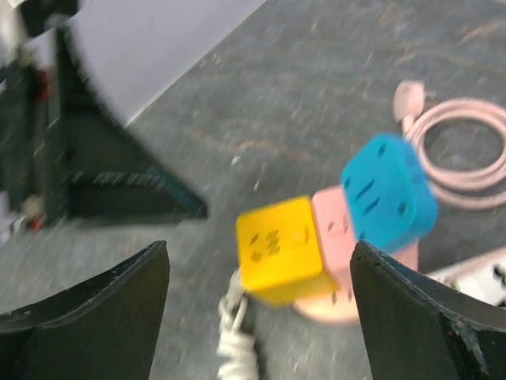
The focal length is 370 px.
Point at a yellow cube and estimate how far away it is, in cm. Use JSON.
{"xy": [287, 277], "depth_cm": 24.8}
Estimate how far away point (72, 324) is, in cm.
7.4
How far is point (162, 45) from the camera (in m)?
0.564
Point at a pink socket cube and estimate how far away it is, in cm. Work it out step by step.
Pixel: (332, 213)
Opposite edges: (325, 189), (348, 287)
Size in the image = √((348 − 325)² + (287 − 189)²) = 101 px
True size ≈ 7.2 cm
Depth = focal length × true size / size in the image = 370 × 7.2 / 101 = 26.4 cm
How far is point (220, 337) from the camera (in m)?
0.310
